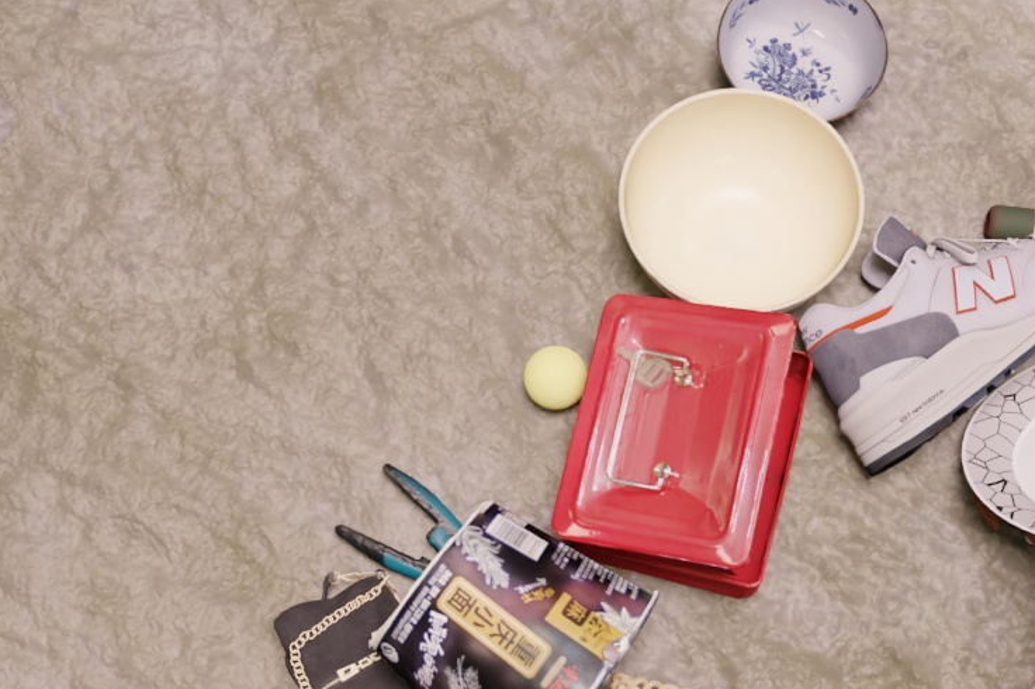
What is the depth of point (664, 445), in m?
0.73
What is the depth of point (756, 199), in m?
0.78
